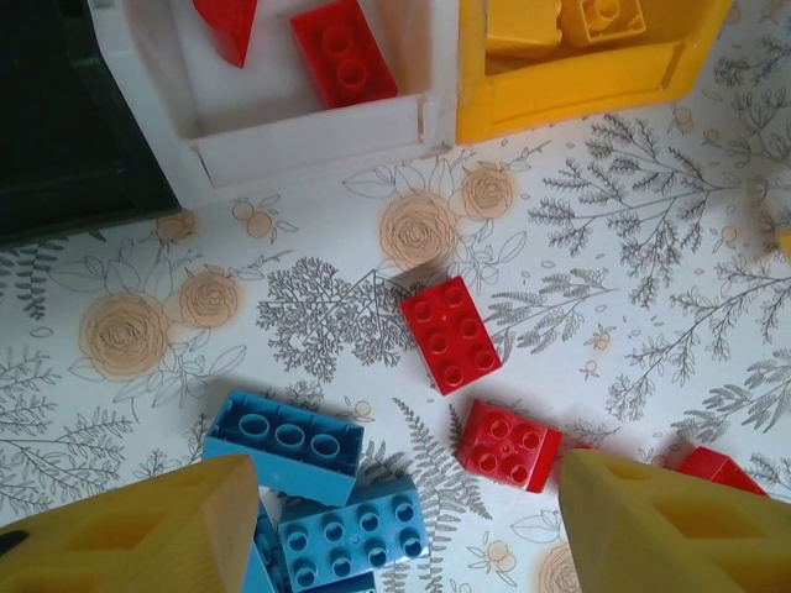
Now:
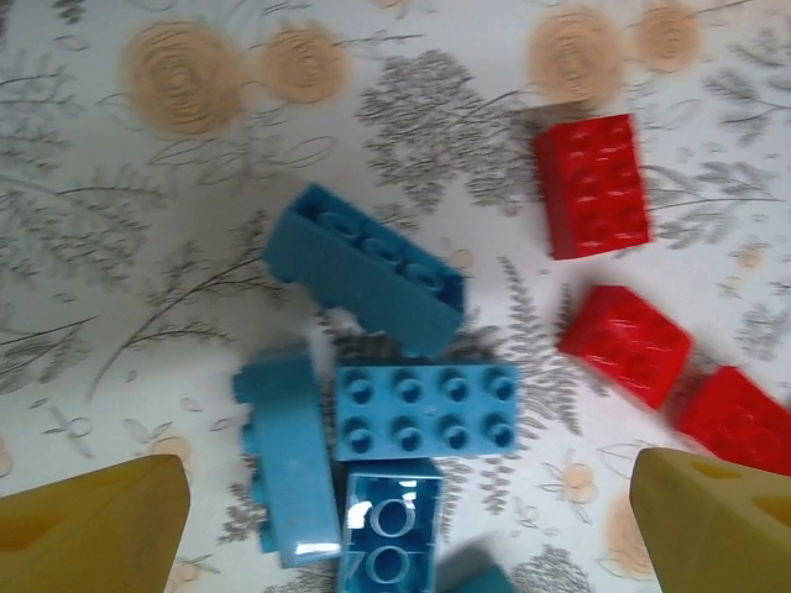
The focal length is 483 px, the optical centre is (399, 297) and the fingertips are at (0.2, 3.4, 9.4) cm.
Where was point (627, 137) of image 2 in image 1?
[463, 293]
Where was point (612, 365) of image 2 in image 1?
[489, 471]
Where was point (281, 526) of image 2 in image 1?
out of view
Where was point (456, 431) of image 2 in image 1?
[376, 551]
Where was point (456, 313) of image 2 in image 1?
[348, 476]
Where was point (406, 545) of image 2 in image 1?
out of view
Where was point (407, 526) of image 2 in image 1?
out of view
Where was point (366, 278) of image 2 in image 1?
[277, 467]
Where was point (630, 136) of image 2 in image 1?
[467, 289]
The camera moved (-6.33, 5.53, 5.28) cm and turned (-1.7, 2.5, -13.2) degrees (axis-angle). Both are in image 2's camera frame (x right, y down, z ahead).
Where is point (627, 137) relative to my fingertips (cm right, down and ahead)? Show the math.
In image 1: (463, 293)
Lens distortion: small
Corrected for the turn = (463, 293) rotated by (1.7, -2.5, 13.2) degrees = (443, 291)
Disparity in x = 443 − 627 = -184 px
Pixels from centre = 443 − 399 = 44 px
Depth = (focal length × move right − pixels from centre × move ahead) ÷ disparity = (483 × (-6.33) − 44 × 5.28) ÷ (-184) = (-3057.39 − 232.32) ÷ (-184) = -3289.71 ÷ (-184) = 17.9 cm
Right of the camera = (x − centre x) × depth ÷ focal length = (627 − 399) × 17.9 ÷ 483 = 8.4 cm
Down from the camera = (y − centre y) × depth ÷ focal length = (137 − 297) × 17.9 ÷ 483 = -5.9 cm
From the fingertips = (right, down, depth) − fingertips = (8.4, -5.9, 17.9) − (0.2, 3.4, 9.4) = (8.2, -9.3, 8.5) cm
If I closed now, would that point be between the fingertips? no
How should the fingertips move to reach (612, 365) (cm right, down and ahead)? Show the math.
In image 1: (489, 471)
Lens distortion: small
Corrected for the turn = (489, 471) rotated by (1.7, -2.5, 13.2) degrees = (427, 467)
Disparity in x = 427 − 612 = -185 px
Pixels from centre = 427 − 399 = 28 px
Depth = (focal length × move right − pixels from centre × move ahead) ÷ disparity = (483 × (-6.33) − 28 × 5.28) ÷ (-185) = (-3057.39 − 147.84) ÷ (-185) = -3205.23 ÷ (-185) = 17.3 cm
Right of the camera = (x − centre x) × depth ÷ focal length = (612 − 399) × 17.3 ÷ 483 = 7.6 cm
Down from the camera = (y − centre y) × depth ÷ focal length = (365 − 297) × 17.3 ÷ 483 = 2.4 cm
From the fingertips = (right, down, depth) − fingertips = (7.6, 2.4, 17.3) − (0.2, 3.4, 9.4) = (7.4, -1.0, 7.9) cm
If I closed now, would that point be between the fingertips? no
